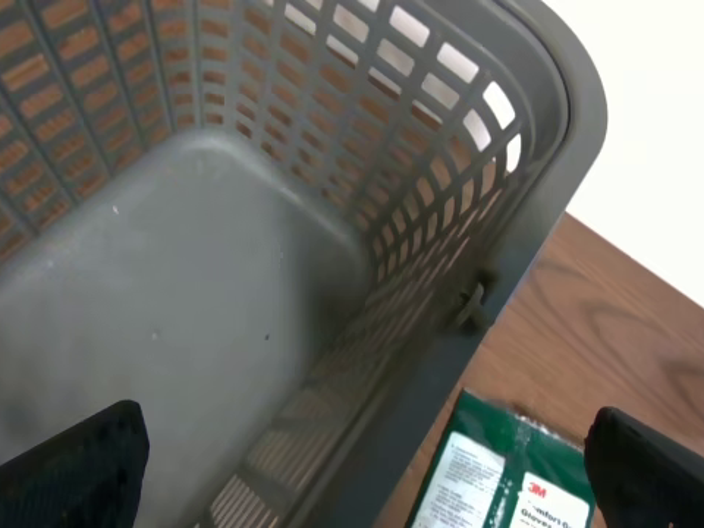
Operator: If the robot picked up the green packet at [506, 481], would it need to carry it left or right to reach the grey plastic basket at [343, 141]?
Options: left | right
Robot: left
Operator: Relative to where the grey plastic basket at [343, 141] is in the frame, is the green packet at [506, 481] up or down?
Options: down | up
Robot: down
